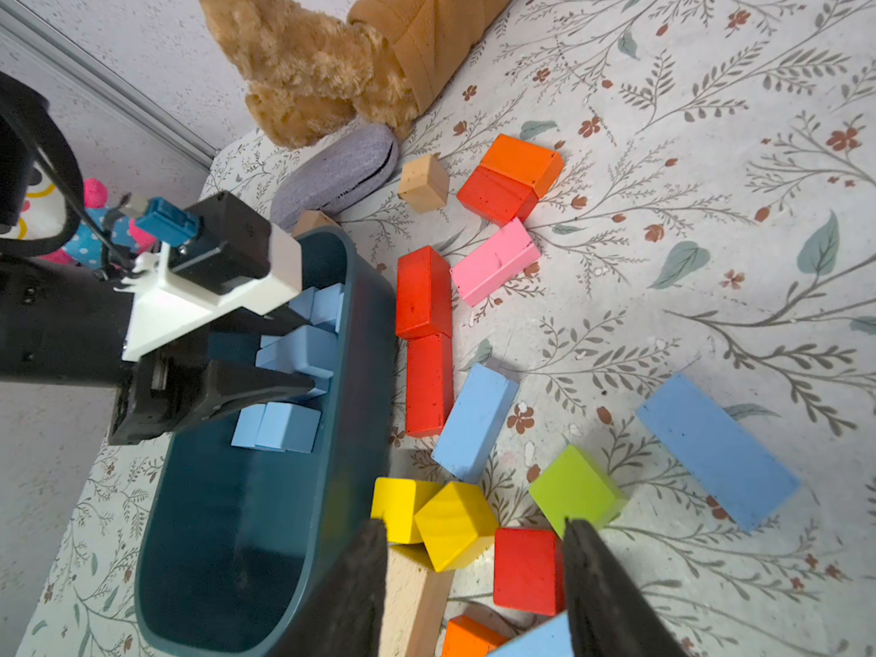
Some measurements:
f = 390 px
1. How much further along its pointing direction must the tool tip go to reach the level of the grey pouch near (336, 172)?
I'd say 0.324 meters.
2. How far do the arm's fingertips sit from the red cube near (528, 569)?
My estimate: 0.100 meters.
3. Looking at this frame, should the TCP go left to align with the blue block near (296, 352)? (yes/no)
Yes
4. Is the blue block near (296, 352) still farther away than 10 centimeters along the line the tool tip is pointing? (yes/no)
Yes
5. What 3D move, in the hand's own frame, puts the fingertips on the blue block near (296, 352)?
In the end effector's own frame, reaching the blue block near (296, 352) takes a move of 0.139 meters left, 0.067 meters down and 0.194 meters forward.
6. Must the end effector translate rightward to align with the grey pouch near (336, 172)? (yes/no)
No
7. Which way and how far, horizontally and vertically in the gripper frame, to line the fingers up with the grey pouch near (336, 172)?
Move the gripper 0.134 meters left and 0.038 meters up.
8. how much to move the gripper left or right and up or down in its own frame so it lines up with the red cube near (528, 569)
The in-plane displacement from the gripper axis to the red cube near (528, 569) amounts to 0.023 meters right and 0.084 meters down.
